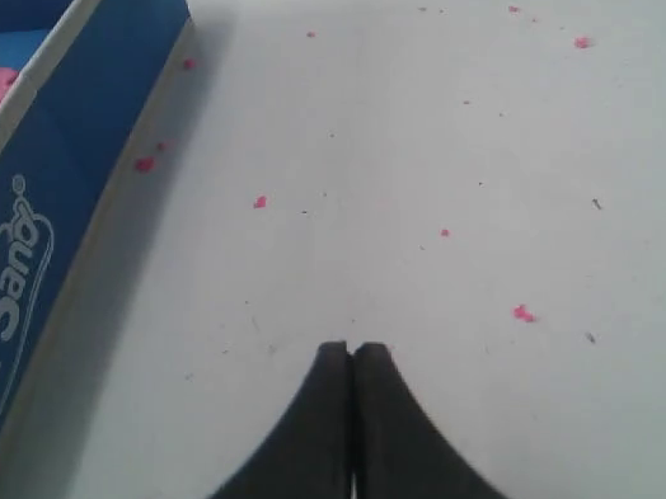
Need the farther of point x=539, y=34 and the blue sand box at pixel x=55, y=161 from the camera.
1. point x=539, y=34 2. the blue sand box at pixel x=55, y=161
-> 1
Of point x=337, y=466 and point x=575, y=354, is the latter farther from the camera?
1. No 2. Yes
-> 2
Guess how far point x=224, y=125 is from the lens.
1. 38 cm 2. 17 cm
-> 1
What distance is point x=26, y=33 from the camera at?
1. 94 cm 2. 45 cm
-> 2
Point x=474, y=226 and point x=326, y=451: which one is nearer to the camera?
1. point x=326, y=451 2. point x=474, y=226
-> 1
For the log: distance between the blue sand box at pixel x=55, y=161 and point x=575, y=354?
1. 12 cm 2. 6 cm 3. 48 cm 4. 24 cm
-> 4
